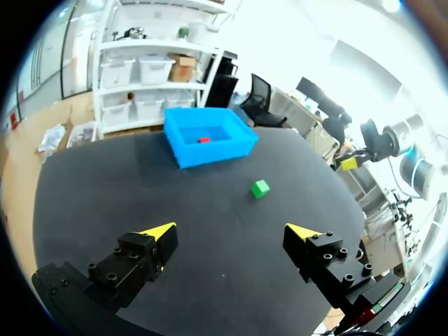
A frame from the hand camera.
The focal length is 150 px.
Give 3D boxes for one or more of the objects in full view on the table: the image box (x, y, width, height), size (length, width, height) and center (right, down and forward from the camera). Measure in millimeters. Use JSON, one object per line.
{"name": "green cube", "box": [251, 180, 19, 19], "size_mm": [34, 31, 28], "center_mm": [86, 54, 353]}

